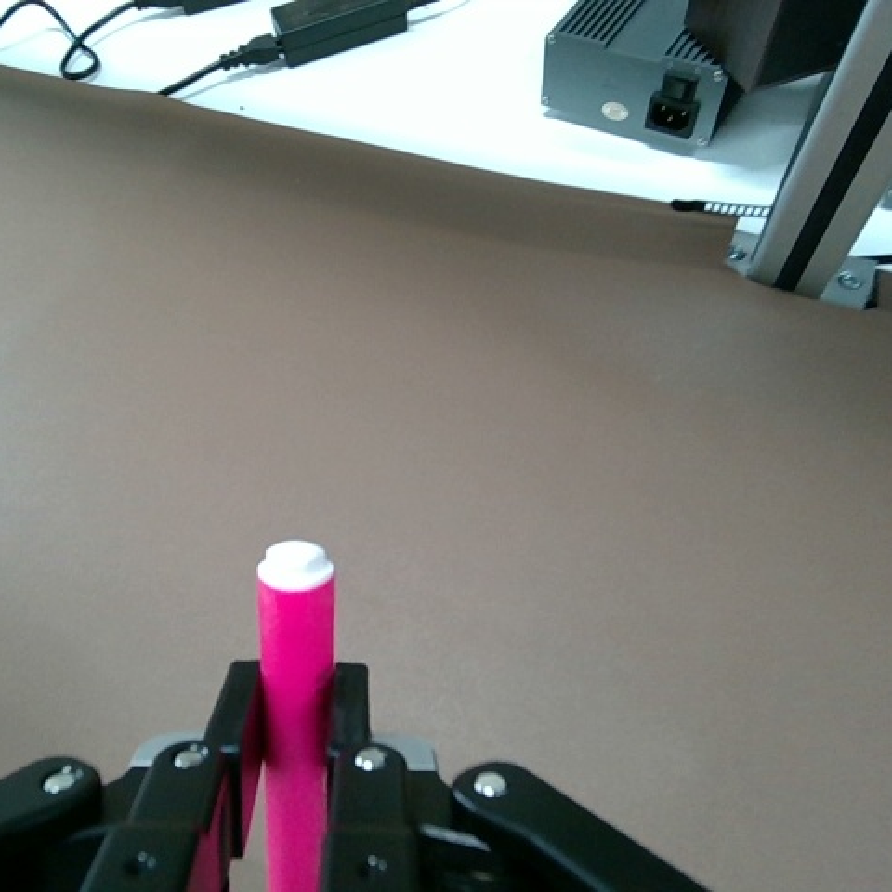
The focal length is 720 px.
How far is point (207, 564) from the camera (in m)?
0.377
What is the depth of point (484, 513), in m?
0.367
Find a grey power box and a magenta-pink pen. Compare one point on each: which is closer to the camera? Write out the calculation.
Grey power box: pixel (629, 75), depth ≈ 46.8 cm
Magenta-pink pen: pixel (294, 571), depth ≈ 13.9 cm
Comparison: 13.9 < 46.8
Closer: magenta-pink pen
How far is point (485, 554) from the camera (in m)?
0.356
